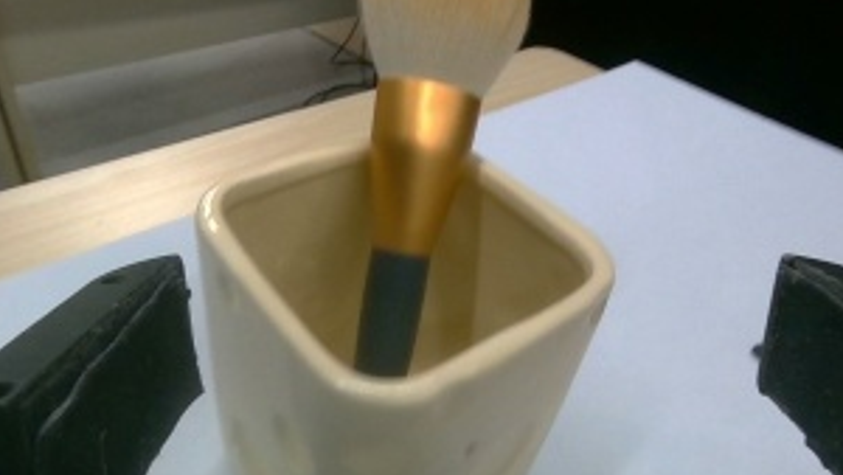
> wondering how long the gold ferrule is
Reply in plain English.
I'd say 0.045 m.
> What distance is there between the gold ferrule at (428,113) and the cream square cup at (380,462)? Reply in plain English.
Best guess: 0.087 m.
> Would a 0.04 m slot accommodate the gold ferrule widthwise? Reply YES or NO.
YES
